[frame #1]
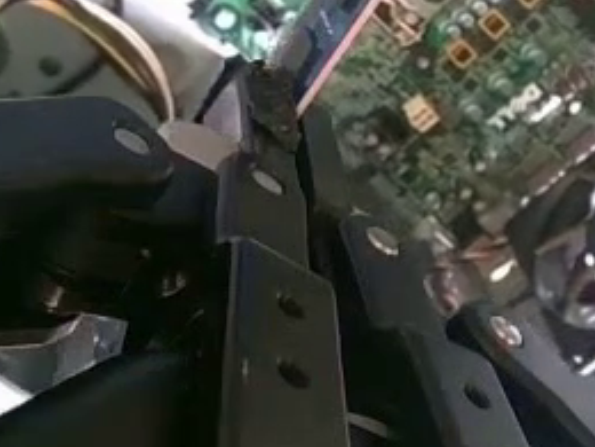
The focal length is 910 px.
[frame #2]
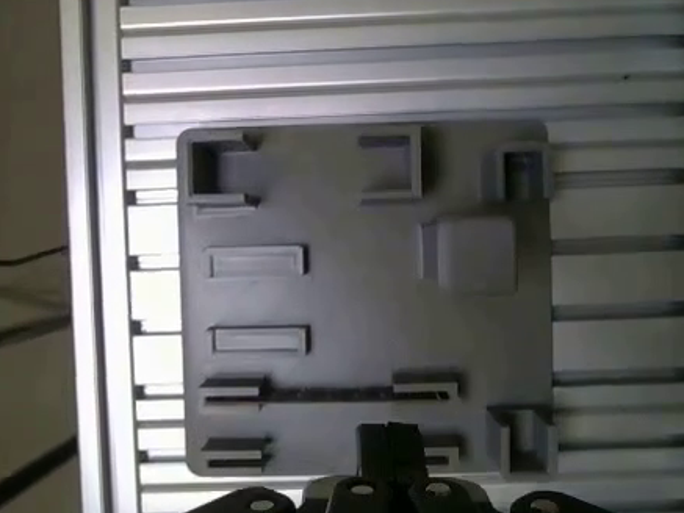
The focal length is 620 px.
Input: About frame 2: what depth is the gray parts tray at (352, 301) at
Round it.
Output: The distance from the camera to the gray parts tray at (352, 301) comes out to 36 centimetres.
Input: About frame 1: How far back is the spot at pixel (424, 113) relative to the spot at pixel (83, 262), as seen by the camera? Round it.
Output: The depth of the spot at pixel (424, 113) minus the depth of the spot at pixel (83, 262) comes out to 29 centimetres.
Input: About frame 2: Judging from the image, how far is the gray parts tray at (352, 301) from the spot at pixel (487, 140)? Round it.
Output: A string stretched from the gray parts tray at (352, 301) to the spot at pixel (487, 140) would measure 12 centimetres.
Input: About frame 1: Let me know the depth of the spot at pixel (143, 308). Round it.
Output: Seen from the camera, the spot at pixel (143, 308) lies at a depth of 11 centimetres.
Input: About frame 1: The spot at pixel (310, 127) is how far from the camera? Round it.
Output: The range from the camera to the spot at pixel (310, 127) is 15 centimetres.
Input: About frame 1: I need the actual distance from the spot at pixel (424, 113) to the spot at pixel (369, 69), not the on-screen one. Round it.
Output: From the spot at pixel (424, 113) to the spot at pixel (369, 69) it is 3 centimetres.
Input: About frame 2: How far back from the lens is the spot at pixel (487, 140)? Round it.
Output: The distance from the camera to the spot at pixel (487, 140) comes out to 36 centimetres.
